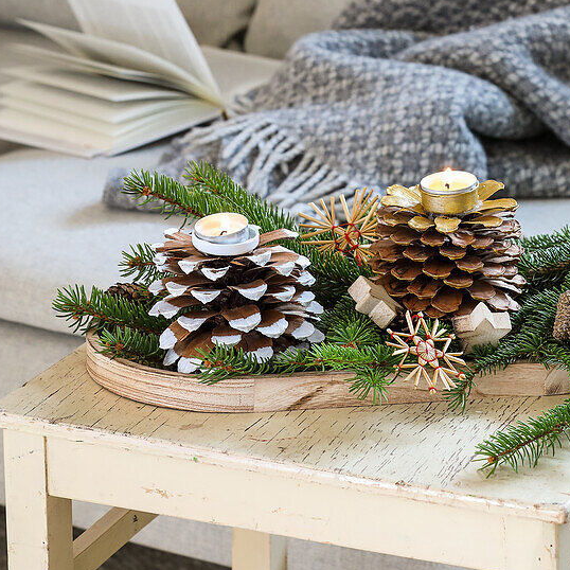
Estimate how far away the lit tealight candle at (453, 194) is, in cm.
199.3
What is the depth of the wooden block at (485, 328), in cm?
198.0
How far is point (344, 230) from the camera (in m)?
2.099
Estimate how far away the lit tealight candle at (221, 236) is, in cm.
199.0
